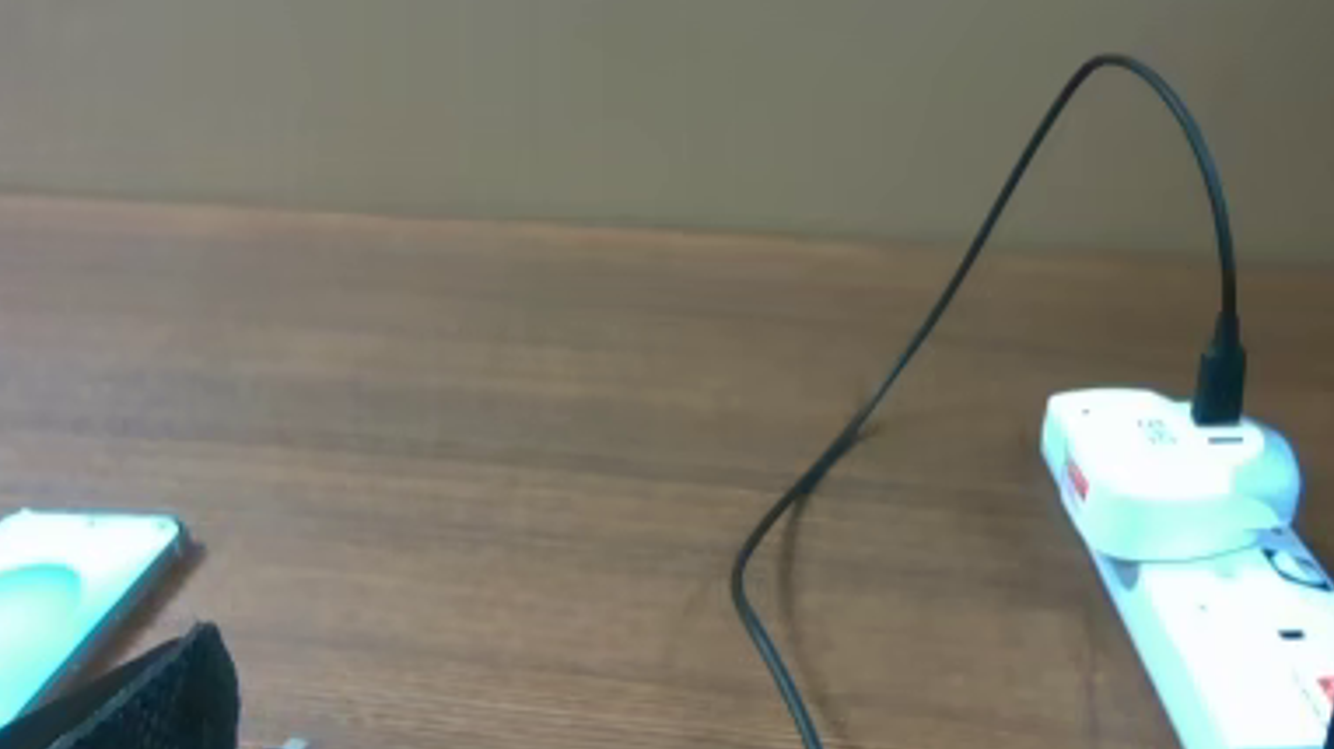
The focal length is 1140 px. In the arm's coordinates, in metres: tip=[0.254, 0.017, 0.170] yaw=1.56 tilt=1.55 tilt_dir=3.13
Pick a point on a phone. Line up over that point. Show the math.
Phone: at (5, 621)
Where the gripper would land: below the image
Offset right in the image ~ -0.237 m
Offset up in the image ~ 0.194 m
Image right, in the arm's axes = (cos(yaw), sin(yaw)) = (cos(1.56), sin(1.56)) = (0.011, 1.000)
Image up, in the arm's axes = (-sin(yaw), cos(yaw)) = (-1.000, 0.011)
Move = offset right * image right + offset up * image up = -0.237 * (0.011, 1.000) + 0.194 * (-1.000, 0.011) = (-0.197, -0.235) m
Target = tip + move = (0.254, 0.017) + (-0.197, -0.235) = (0.057, -0.218) m
Length of the move = sqrt((-0.197)**2 + (-0.235)**2) = 0.307 m
Lined up before moving (within 0.02 m)? 0.307 >= 0.02, so no
